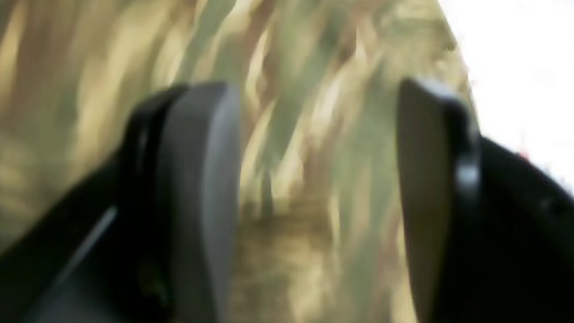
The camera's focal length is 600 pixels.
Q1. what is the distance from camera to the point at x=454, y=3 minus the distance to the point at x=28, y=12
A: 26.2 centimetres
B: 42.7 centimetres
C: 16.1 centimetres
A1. C: 16.1 centimetres

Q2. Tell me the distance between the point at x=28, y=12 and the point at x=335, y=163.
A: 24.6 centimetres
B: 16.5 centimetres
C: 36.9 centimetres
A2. B: 16.5 centimetres

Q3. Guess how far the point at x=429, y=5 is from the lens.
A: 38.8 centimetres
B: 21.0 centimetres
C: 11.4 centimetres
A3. A: 38.8 centimetres

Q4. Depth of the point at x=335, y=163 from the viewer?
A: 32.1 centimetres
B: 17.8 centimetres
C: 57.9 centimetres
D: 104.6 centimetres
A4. A: 32.1 centimetres

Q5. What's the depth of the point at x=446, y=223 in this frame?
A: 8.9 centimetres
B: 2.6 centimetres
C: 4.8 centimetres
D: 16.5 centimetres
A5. A: 8.9 centimetres

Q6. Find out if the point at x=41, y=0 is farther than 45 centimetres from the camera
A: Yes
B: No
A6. B: No

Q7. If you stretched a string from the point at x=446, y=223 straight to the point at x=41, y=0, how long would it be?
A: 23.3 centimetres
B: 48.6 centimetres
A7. A: 23.3 centimetres

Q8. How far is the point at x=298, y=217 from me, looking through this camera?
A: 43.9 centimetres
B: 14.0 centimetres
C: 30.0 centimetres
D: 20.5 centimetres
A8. C: 30.0 centimetres

